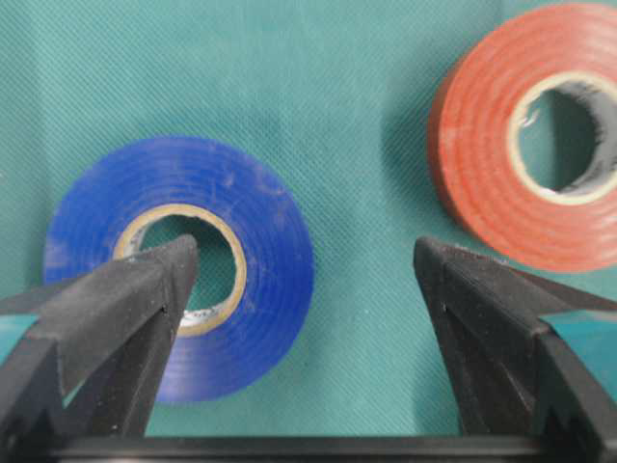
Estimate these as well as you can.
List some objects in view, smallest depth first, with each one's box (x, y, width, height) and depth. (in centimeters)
blue tape roll: [44, 138, 269, 263], 17.3 cm
red tape roll: [428, 4, 189, 268], 17.3 cm

